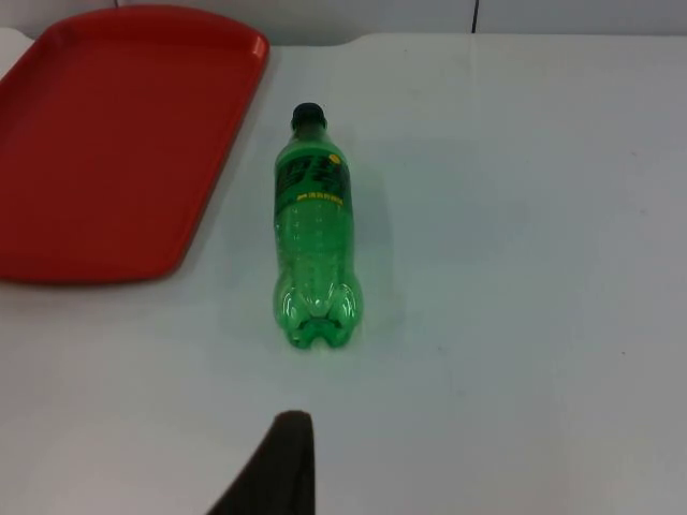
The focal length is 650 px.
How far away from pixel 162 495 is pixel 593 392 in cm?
28.2

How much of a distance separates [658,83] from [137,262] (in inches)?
20.88

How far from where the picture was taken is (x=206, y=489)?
0.398 meters

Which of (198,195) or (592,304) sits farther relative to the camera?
(198,195)

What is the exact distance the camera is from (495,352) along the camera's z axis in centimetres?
45.8

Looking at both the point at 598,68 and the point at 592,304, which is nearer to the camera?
the point at 592,304

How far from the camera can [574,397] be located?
1.423ft

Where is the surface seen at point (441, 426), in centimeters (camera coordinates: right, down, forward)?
(6.4, 9.7, 42.2)

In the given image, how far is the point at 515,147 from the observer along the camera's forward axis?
0.601 meters

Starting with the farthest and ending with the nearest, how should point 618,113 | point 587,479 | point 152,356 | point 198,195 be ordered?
point 618,113 → point 198,195 → point 152,356 → point 587,479

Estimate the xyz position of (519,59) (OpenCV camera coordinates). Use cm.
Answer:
(18.6, -22.9, 69.4)

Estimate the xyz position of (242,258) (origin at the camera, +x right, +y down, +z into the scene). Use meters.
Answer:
(-0.080, -0.015, 0.521)

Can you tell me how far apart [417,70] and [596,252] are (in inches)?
11.27

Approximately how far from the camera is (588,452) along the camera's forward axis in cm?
40.9

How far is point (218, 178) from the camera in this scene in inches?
22.98

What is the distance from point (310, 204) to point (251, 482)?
39.9 centimetres

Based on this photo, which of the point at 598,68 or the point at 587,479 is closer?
the point at 587,479

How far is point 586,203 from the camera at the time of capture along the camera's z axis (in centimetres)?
55.2

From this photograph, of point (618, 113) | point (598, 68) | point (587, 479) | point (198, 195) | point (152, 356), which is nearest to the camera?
point (587, 479)

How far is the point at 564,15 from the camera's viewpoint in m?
0.704

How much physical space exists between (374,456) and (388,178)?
0.262m

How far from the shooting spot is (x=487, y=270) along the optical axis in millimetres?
506

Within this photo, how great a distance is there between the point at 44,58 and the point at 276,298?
0.436m
